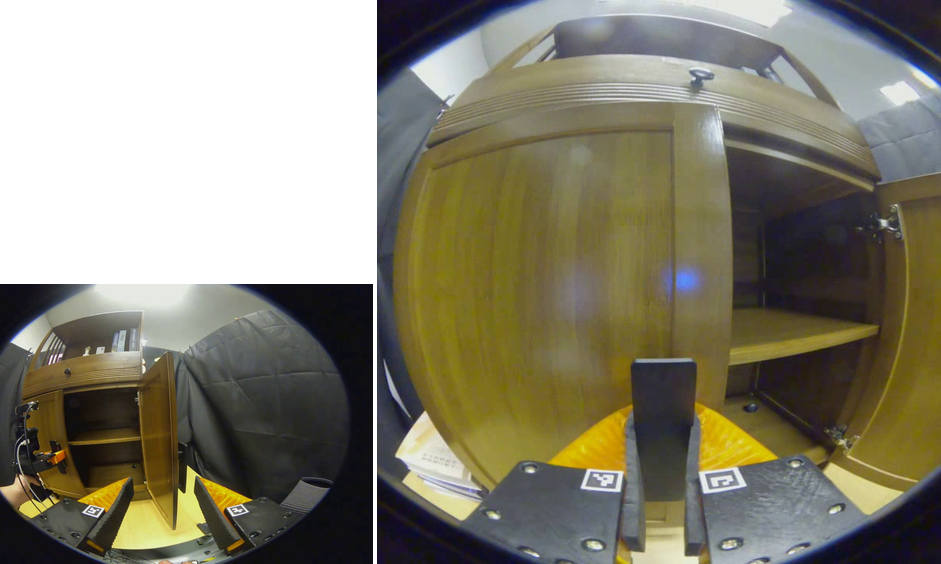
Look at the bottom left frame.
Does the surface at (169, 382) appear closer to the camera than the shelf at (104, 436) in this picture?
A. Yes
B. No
A
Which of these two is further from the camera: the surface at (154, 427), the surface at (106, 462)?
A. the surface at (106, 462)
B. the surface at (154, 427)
A
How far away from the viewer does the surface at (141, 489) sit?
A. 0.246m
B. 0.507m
B
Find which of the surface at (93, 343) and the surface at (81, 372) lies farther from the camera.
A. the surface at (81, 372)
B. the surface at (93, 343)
B
